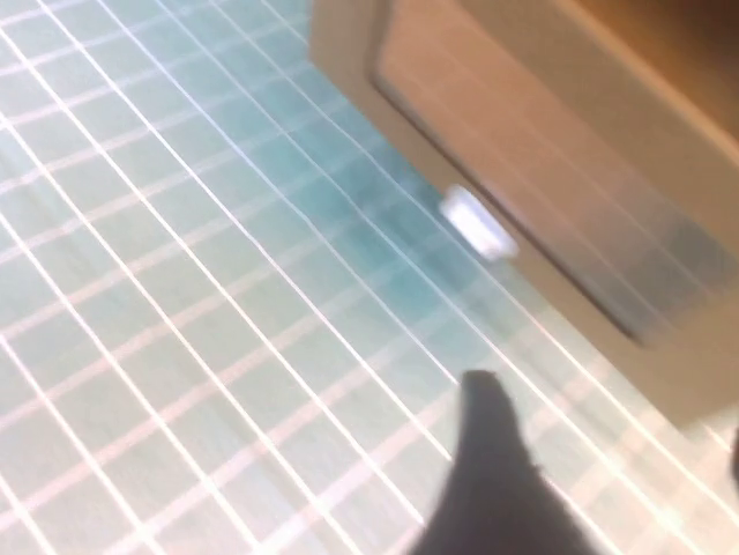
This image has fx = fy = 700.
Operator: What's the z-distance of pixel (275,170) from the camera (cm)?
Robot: 50.8
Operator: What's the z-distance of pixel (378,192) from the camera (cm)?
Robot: 51.8
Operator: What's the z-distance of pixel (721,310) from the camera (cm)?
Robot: 26.1
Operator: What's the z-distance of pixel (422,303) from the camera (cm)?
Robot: 47.5
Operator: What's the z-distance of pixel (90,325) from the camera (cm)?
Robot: 41.6
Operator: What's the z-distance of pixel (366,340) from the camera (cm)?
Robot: 45.0
